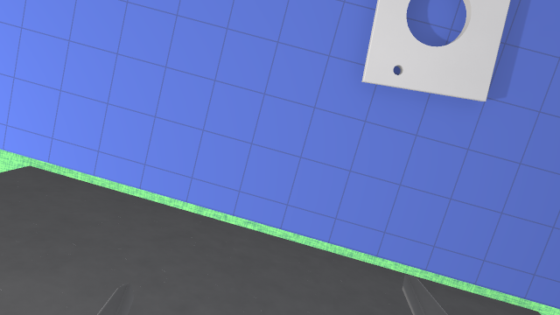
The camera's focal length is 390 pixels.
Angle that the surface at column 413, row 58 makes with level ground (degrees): 0°
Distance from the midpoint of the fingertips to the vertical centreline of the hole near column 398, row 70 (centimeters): 10.0 centimeters
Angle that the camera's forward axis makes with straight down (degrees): 9°
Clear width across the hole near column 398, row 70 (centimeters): 0.7 centimeters
